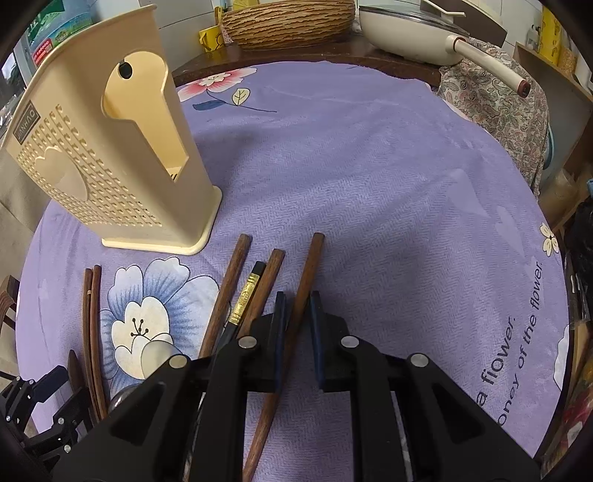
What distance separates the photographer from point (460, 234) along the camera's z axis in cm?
13.0

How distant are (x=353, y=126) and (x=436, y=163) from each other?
84 millimetres

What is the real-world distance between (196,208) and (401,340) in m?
0.15

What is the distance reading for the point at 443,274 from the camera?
119 millimetres

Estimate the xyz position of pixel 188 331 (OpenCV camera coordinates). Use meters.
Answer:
(-0.068, 0.058, 0.124)

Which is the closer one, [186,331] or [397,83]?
[186,331]

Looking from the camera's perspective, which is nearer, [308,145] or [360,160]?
[360,160]

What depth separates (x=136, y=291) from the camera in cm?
14.1

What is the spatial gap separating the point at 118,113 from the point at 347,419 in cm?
23.7

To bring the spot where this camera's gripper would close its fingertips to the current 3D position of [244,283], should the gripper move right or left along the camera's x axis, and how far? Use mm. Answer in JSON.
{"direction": "left", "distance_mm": 33}

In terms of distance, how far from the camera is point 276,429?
8.9cm

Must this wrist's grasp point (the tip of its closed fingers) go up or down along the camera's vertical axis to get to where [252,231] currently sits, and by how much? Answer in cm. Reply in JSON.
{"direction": "up", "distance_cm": 4.2}

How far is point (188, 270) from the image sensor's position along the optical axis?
0.478 feet

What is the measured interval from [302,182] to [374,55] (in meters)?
0.46

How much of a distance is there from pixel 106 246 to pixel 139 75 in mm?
163

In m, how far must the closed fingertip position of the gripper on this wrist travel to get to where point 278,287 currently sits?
0.01

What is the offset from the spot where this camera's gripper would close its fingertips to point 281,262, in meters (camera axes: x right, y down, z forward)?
(-0.010, -0.022, 0.010)

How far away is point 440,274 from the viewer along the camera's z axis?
11.9cm

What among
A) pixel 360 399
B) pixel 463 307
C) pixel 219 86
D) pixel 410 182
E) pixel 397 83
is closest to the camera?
pixel 360 399

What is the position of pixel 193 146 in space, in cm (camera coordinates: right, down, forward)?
(-6.9, -6.2, 13.2)

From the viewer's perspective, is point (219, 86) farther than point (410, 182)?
Yes

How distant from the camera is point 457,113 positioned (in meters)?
0.19

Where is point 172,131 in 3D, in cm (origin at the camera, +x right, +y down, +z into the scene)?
(-7.4, -6.5, 11.1)

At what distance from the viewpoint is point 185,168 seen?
0.413 feet

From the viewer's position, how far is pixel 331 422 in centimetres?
8.8

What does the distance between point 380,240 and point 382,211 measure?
0.02 m

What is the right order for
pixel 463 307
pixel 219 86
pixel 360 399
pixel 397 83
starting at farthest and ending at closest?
pixel 219 86 → pixel 397 83 → pixel 463 307 → pixel 360 399
